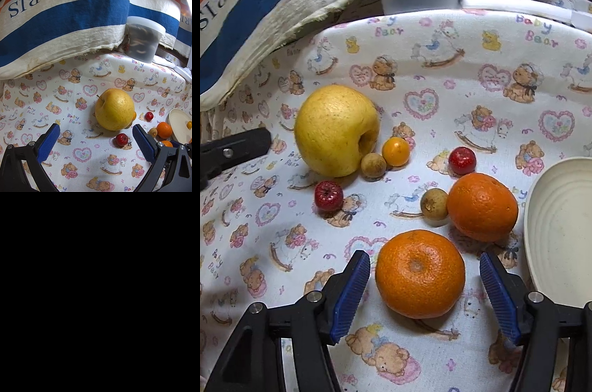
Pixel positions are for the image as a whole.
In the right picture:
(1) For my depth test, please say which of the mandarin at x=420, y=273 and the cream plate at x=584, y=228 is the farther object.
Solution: The cream plate
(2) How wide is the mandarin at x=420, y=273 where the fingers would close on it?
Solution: 4.7 centimeters
